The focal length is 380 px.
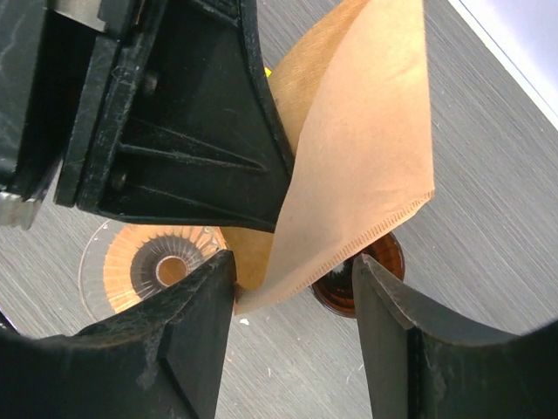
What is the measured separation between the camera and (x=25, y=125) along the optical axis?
78 mm

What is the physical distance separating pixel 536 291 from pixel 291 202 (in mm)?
510

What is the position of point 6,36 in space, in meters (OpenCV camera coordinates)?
(-0.048, -0.031, 0.070)

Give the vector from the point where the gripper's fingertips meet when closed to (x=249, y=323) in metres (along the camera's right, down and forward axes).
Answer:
(-0.040, 0.115, 0.299)

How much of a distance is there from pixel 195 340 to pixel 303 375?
0.392 metres

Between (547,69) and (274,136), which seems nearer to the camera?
(274,136)

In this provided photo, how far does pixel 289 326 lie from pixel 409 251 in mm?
180

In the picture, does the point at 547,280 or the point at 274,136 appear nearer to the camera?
the point at 274,136

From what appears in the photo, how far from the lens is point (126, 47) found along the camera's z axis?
0.083 metres

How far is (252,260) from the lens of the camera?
14.5cm

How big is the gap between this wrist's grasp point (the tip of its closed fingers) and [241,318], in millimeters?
322

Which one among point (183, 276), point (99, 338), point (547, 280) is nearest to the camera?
point (99, 338)

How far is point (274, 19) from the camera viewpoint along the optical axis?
0.508 meters

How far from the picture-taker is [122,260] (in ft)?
0.983

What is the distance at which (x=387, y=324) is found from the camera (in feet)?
0.287

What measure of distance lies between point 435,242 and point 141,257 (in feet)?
1.187

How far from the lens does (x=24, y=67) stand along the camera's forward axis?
0.238ft

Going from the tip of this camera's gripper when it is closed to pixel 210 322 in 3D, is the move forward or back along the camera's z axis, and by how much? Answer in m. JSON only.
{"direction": "back", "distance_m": 0.041}

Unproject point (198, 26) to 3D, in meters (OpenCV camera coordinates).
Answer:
(-0.020, -0.045, 0.094)

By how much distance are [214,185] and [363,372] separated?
408 mm

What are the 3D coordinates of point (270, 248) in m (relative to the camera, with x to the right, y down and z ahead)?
(-0.003, 0.015, 0.143)

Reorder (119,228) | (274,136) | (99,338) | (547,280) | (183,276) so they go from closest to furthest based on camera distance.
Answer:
(99,338) → (274,136) → (119,228) → (183,276) → (547,280)

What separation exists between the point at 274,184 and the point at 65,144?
0.061 metres

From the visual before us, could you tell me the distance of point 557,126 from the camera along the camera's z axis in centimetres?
52.7

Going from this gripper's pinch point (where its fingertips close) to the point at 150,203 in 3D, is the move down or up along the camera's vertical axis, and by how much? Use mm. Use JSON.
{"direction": "up", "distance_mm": 22}

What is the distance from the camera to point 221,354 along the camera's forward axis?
0.125 metres

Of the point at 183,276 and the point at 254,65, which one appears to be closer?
the point at 254,65
